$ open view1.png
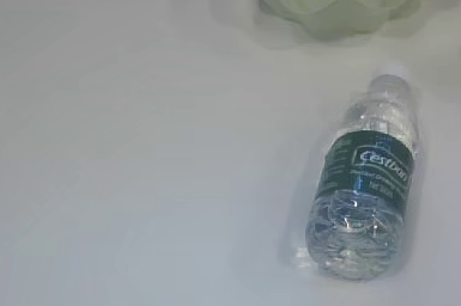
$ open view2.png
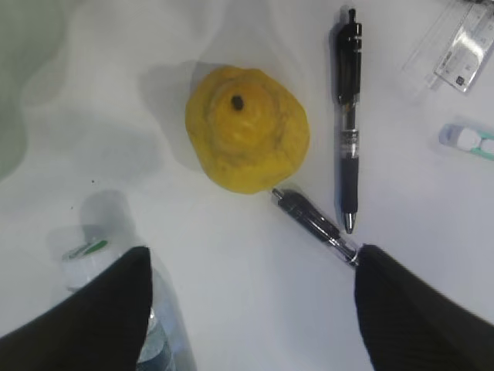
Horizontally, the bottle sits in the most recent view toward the left.
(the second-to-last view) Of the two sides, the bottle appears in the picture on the right.
